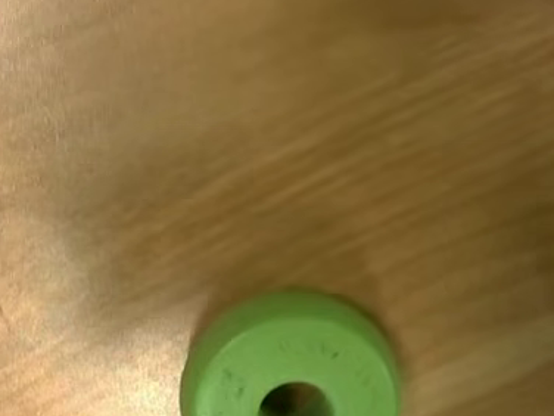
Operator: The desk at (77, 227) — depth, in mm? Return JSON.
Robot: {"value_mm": 139}
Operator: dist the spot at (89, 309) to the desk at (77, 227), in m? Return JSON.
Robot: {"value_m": 0.021}
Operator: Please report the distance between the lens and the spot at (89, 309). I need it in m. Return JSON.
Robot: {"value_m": 0.142}
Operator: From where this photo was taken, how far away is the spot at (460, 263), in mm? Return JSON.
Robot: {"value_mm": 148}
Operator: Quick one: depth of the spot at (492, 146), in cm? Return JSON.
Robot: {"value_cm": 14.5}
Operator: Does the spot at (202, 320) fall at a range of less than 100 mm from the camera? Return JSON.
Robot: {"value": false}
